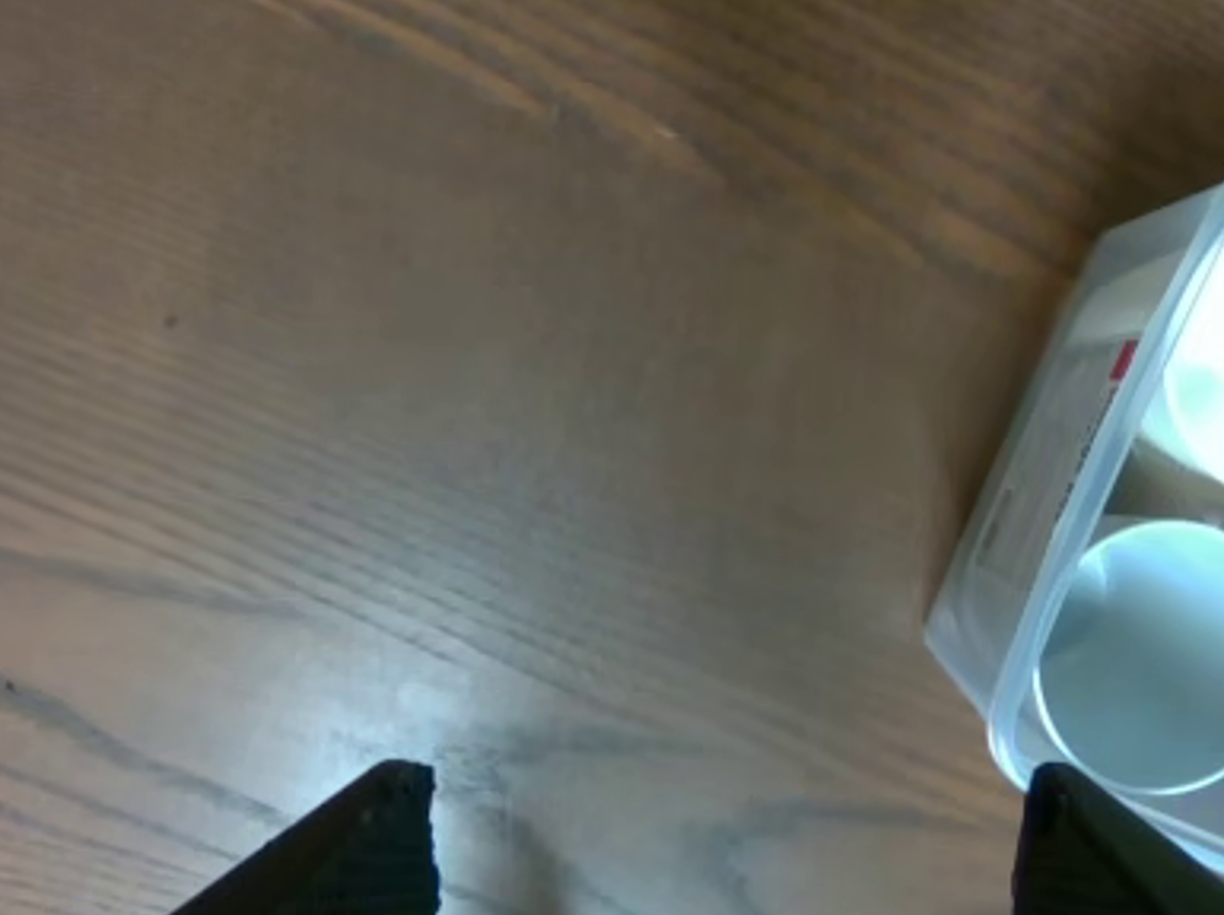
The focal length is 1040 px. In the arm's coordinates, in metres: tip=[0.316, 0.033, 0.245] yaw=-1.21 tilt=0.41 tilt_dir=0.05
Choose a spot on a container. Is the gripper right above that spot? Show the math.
Container: pixel (1038, 516)
Where the gripper would land: (606, 499)
Offset right in the image: about 0.121 m
Offset up in the image: about 0.003 m
Image right, in the arm's axes = (cos(yaw), sin(yaw)) = (cos(-1.21), sin(-1.21)) = (0.353, -0.936)
Image up, in the arm's axes = (-sin(yaw), cos(yaw)) = (0.936, 0.353)
Move = offset right * image right + offset up * image up = 0.121 * (0.353, -0.936) + 0.003 * (0.936, 0.353) = (0.046, -0.112) m
Goal = tip + move = (0.316, 0.033) + (0.046, -0.112) = (0.362, -0.079) m
Distance to move = sqrt(0.046^2 + (-0.112)^2) = 0.121 m
Lined up (within 0.02 m)? 0.121 >= 0.02, so no
